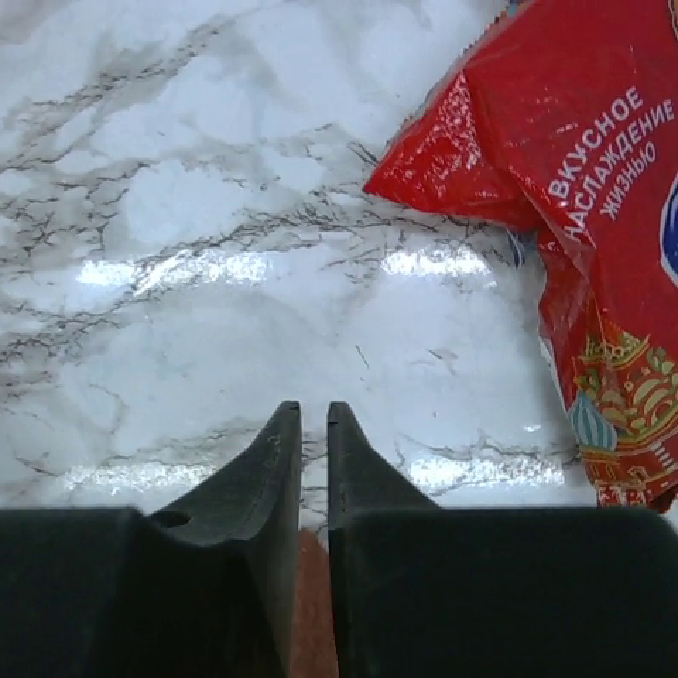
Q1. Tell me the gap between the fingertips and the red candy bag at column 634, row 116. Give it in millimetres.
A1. 160

